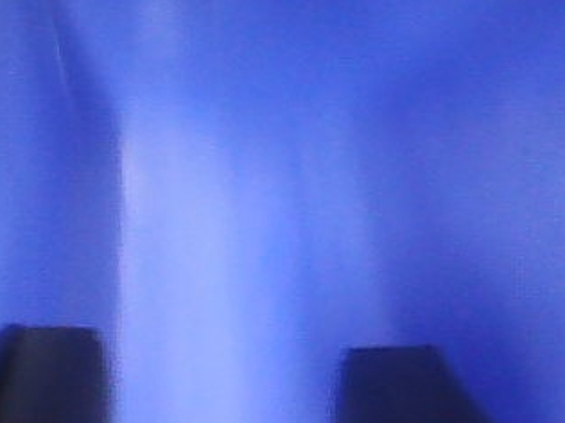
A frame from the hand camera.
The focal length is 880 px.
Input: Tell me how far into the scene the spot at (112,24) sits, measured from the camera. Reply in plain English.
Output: I'd say 0.446 m.
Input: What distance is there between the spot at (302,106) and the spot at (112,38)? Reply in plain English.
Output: I get 0.114 m.
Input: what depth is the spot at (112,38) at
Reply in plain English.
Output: 0.452 m or so.
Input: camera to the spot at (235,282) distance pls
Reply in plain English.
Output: Around 0.439 m.
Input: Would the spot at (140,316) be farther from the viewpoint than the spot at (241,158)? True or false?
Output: False
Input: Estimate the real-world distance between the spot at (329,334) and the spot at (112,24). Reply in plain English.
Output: approx 0.190 m
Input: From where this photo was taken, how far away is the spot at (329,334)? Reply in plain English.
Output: The spot at (329,334) sits about 0.420 m away.
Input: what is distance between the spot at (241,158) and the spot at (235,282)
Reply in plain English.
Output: I'd say 0.086 m.
